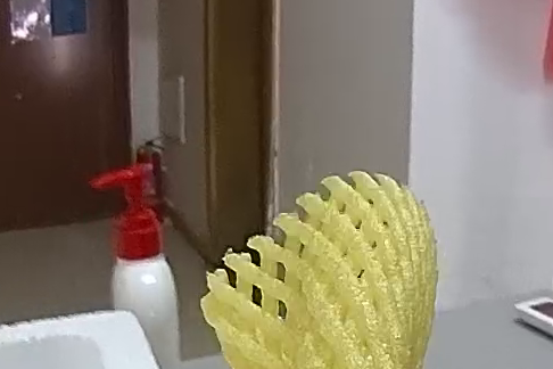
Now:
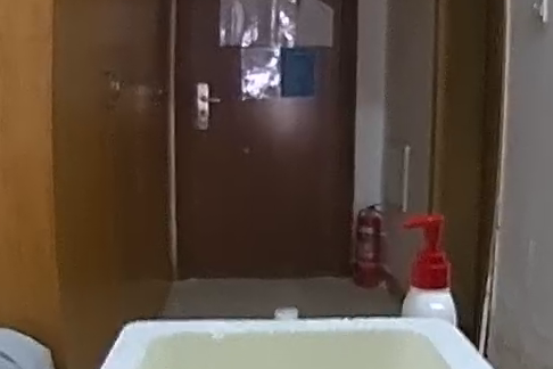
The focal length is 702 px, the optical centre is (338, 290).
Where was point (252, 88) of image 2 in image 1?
[21, 30]
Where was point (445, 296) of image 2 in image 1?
[158, 265]
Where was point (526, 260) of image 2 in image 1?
[306, 185]
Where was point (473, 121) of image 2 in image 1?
[247, 45]
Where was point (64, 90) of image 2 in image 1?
out of view
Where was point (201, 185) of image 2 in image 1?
out of view
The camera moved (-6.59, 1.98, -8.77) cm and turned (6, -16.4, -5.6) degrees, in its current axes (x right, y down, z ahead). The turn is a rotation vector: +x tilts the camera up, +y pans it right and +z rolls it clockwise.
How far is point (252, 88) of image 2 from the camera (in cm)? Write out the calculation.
In image 1: (21, 30)
Lens distortion: too large to triangulate
Estimated depth ≈ 383.0 cm
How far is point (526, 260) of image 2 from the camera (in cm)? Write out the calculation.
In image 1: (306, 185)
Lens distortion: small
Without the rotation = (306, 185) rotated by (-6, 16.4, 5.6) degrees = (517, 265)
Shift in x = 517 - 526 = -9 px, too small to triangulate
Estimated depth ≈ 207.7 cm
